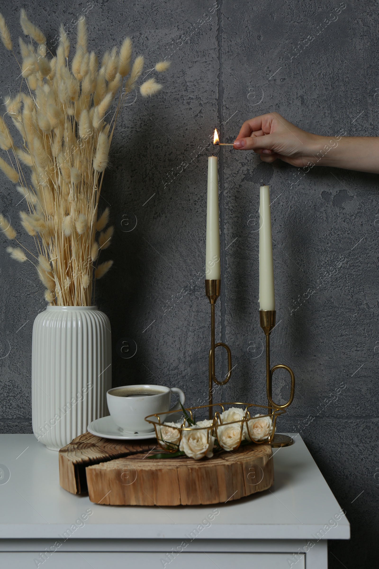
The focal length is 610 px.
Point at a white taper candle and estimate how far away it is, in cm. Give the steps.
Position in the image: (266, 252)
Edges: (265, 185), (267, 309)
Size in pixels = √((267 − 265)² + (309 − 185)²) = 124 px
Physical size ≈ 22.4 cm
Depth = focal length × physical size / size in pixels = 610 × 22.4 / 124 = 110.2 cm
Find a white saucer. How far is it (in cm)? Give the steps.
Position in the image: (115, 431)
Edges: (88, 425), (154, 438)
Size in pixels = √((154 − 88)² + (438 − 425)²) = 67 px
Physical size ≈ 11.1 cm
Depth = focal length × physical size / size in pixels = 610 × 11.1 / 67 = 101.1 cm
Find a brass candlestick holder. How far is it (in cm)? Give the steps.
Position in the image: (213, 298)
Edges: (211, 417), (213, 280)
Size in pixels = √((213 − 211)² + (417 − 280)²) = 137 px
Physical size ≈ 25.4 cm
Depth = focal length × physical size / size in pixels = 610 × 25.4 / 137 = 113.1 cm
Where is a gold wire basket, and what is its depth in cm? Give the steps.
Position in the image: (214, 425)
Edges: (154, 428), (275, 422)
Size in pixels = √((275 − 154)² + (428 − 422)²) = 121 px
Physical size ≈ 18.5 cm
Depth = focal length × physical size / size in pixels = 610 × 18.5 / 121 = 93.3 cm
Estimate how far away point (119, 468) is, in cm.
85.6
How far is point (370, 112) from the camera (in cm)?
126.8
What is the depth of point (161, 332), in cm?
126.9
